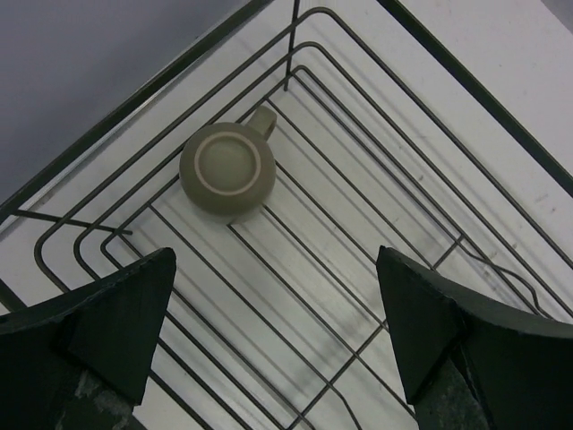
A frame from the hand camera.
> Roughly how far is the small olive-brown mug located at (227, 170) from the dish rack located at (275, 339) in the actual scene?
The small olive-brown mug located at (227, 170) and the dish rack located at (275, 339) sit about 5.7 inches from each other.
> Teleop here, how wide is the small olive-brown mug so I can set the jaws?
The small olive-brown mug measures 2.3 inches across.
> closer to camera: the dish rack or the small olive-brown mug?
Between the dish rack and the small olive-brown mug, the one closer to the camera is the small olive-brown mug.
